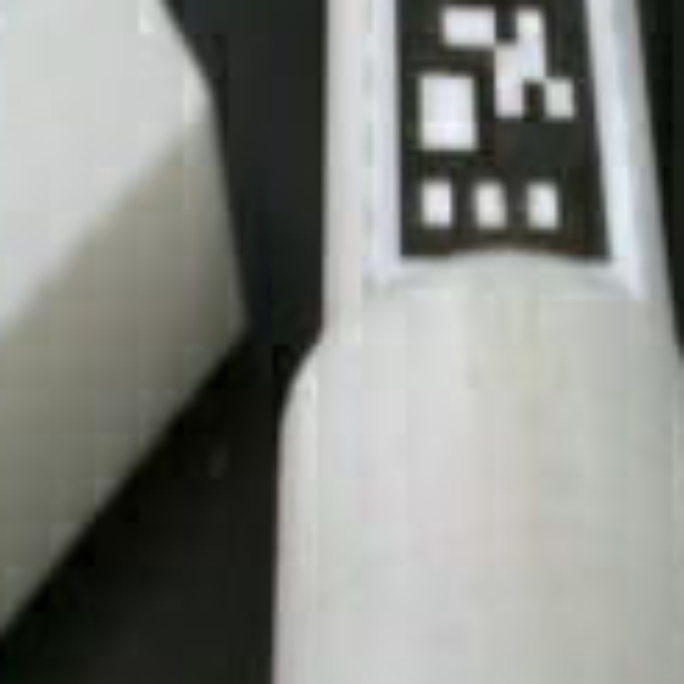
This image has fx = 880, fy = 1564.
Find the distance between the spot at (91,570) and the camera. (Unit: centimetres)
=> 11.3 centimetres
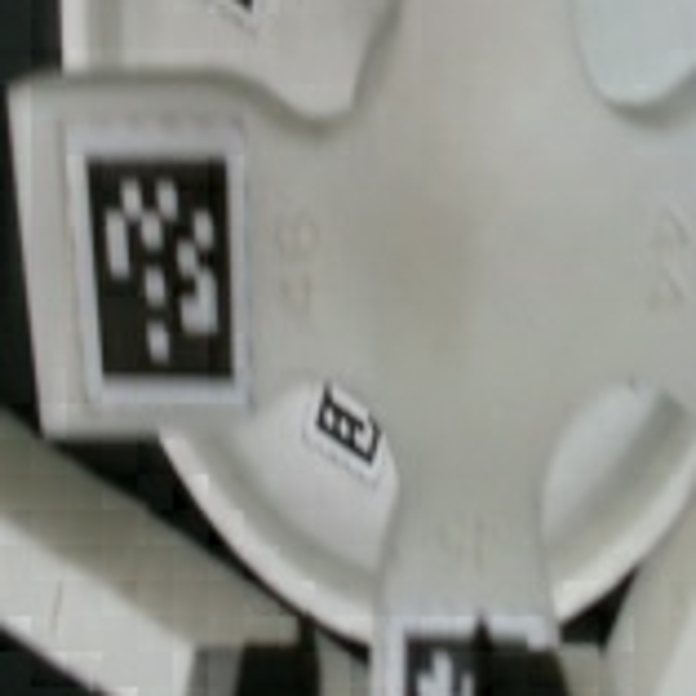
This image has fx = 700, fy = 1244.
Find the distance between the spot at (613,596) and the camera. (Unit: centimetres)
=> 22.9 centimetres
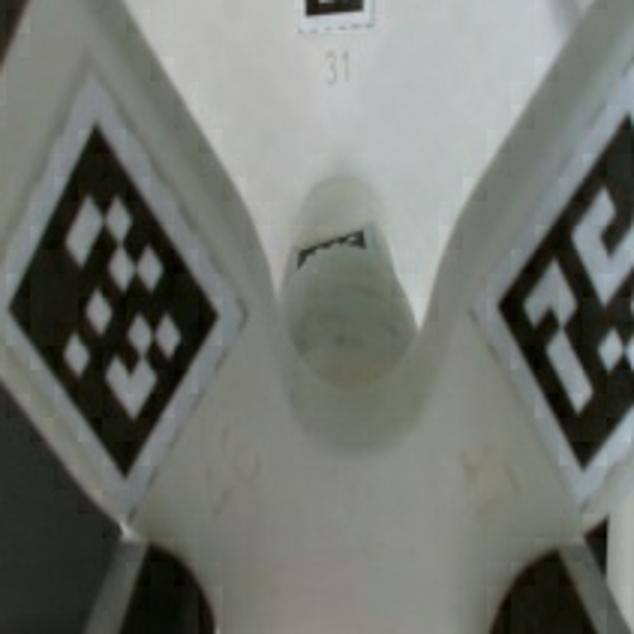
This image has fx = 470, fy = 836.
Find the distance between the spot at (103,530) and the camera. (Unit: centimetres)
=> 21.0 centimetres
